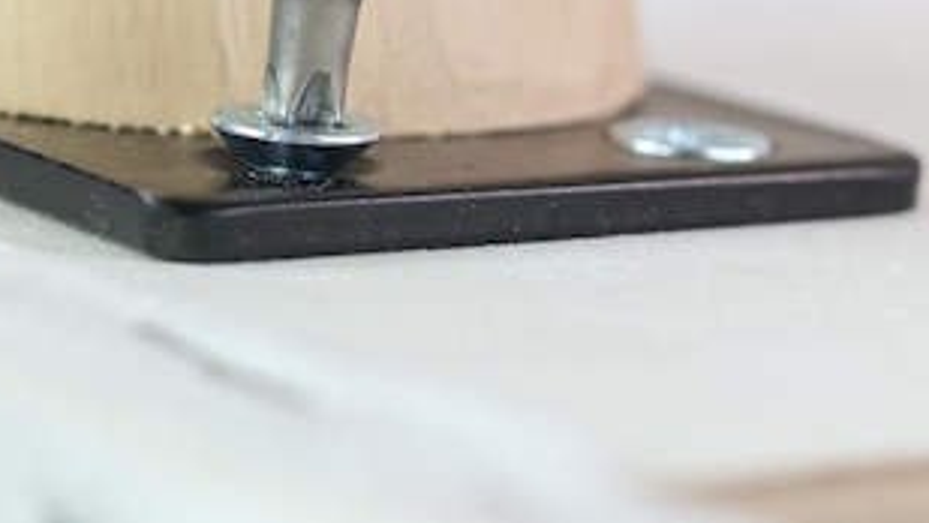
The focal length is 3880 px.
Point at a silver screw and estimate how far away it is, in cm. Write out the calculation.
Position in the image: (689, 139)
Opposite edges: (611, 133), (774, 148)
Size in pixels = √((774 − 611)² + (148 − 133)²) = 164 px
Physical size ≈ 1.1 cm
Depth = focal length × physical size ÷ size in pixels = 3880 × 1.1 ÷ 164 = 26.0 cm
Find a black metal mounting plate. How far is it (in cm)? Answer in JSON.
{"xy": [377, 187], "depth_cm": 23.3}
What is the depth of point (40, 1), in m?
0.25
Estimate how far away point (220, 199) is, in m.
0.23
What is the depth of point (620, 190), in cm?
23.9
